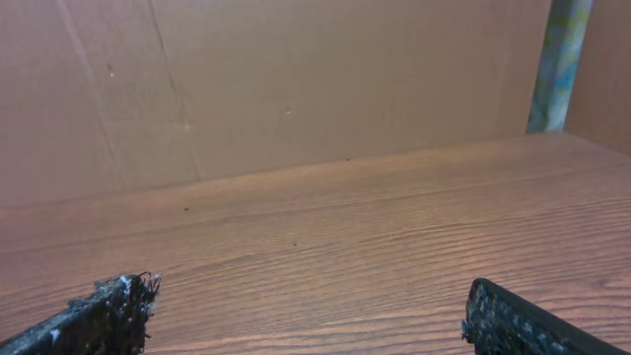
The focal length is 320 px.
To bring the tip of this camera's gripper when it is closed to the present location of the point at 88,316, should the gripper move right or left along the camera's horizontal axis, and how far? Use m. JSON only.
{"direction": "left", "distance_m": 0.048}

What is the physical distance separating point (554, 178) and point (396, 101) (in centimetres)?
28.2

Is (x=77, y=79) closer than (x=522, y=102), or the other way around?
(x=77, y=79)

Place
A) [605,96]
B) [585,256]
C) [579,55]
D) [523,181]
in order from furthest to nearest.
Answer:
[579,55] → [605,96] → [523,181] → [585,256]

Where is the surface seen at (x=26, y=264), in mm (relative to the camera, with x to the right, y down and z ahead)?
(-405, 126, 448)

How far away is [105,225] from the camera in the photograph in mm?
522

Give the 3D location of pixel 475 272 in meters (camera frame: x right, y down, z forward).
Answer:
(0.171, 0.102, 0.334)

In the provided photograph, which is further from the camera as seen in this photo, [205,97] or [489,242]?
[205,97]

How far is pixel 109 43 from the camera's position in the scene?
1.745ft

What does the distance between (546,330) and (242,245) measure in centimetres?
39.6

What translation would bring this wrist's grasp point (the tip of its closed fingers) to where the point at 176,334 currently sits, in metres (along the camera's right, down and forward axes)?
(-0.133, 0.120, 0.216)

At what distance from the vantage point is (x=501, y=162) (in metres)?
0.551

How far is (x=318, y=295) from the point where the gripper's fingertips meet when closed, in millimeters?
255

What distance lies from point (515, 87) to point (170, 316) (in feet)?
2.233

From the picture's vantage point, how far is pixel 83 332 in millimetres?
66

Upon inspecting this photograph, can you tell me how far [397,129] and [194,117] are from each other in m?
0.387

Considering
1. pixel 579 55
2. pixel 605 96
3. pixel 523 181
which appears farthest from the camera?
pixel 579 55

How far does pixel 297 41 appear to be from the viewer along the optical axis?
0.551 m

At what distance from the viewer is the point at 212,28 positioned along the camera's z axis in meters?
0.534

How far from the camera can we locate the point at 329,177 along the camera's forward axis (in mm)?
582

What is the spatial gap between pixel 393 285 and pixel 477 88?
17.77 inches

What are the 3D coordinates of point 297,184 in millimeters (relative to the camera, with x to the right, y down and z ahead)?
(-28, 16, 569)

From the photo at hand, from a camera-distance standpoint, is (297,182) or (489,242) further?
(297,182)

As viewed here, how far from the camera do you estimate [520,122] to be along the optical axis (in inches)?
25.11

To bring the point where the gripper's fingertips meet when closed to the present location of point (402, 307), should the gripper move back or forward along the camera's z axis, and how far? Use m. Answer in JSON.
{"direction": "forward", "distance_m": 0.212}

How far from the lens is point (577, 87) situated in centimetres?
59.7

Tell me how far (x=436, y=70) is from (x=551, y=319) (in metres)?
0.592
